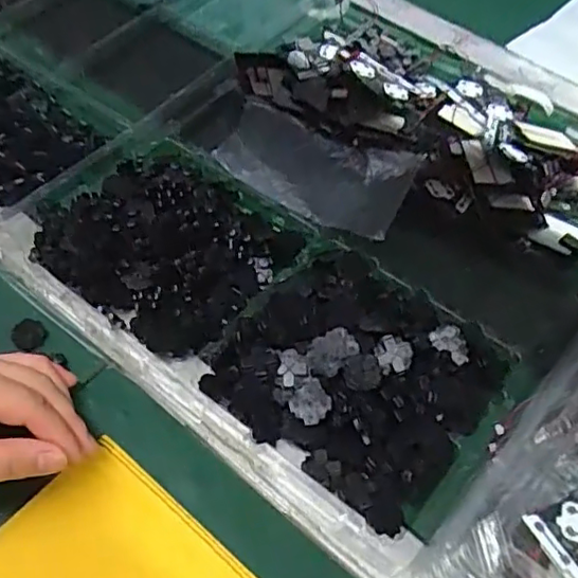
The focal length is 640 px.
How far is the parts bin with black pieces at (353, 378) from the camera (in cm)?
39.7
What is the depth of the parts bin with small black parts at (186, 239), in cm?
45.1
